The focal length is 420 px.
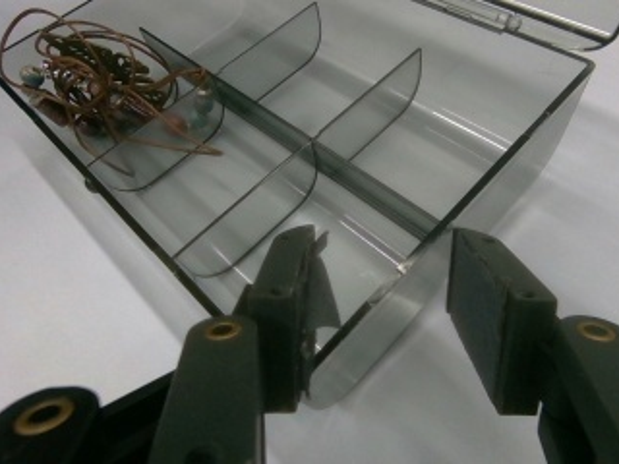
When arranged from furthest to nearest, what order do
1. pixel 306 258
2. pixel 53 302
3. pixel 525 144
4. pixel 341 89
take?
pixel 341 89, pixel 53 302, pixel 525 144, pixel 306 258

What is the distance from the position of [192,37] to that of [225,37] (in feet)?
0.06

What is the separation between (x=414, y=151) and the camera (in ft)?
0.55

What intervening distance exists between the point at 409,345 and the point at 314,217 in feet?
0.19

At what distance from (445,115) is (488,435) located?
0.12 meters

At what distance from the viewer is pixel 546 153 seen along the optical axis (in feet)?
0.46

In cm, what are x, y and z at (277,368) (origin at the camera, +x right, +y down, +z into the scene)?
(-0.5, 2.3, 7.1)

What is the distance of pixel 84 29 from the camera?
0.611 feet

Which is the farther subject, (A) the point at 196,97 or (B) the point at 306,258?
(A) the point at 196,97

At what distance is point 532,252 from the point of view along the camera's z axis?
13.8cm

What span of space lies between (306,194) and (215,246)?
1.57 inches

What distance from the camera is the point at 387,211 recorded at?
149 millimetres

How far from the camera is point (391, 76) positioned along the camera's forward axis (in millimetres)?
157

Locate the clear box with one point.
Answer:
[515, 124]

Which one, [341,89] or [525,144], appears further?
[341,89]

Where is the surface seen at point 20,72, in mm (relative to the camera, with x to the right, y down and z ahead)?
(-116, -65, 179)

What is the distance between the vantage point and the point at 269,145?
0.18 metres

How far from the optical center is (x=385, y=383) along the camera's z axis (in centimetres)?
12.4
